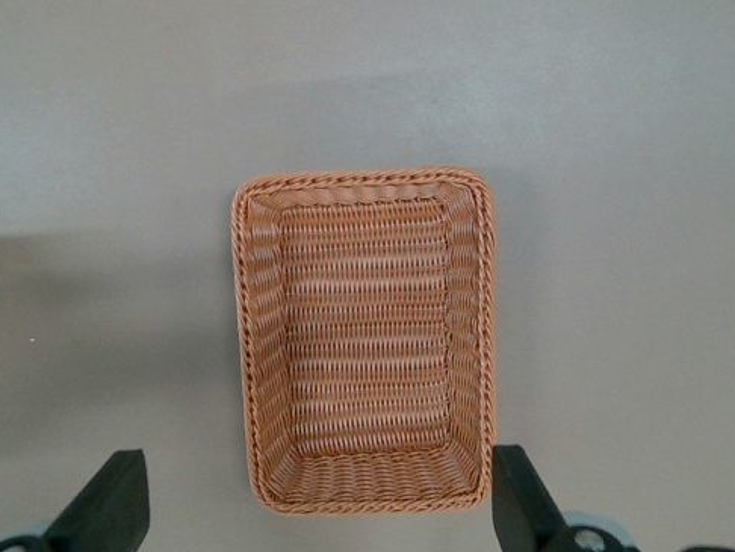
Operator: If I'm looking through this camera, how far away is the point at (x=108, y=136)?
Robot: 58.8 centimeters
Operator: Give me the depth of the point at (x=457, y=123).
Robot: 57.8 centimeters
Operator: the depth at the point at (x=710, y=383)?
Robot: 62.4 centimeters
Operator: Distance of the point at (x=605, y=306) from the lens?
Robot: 61.1 centimeters
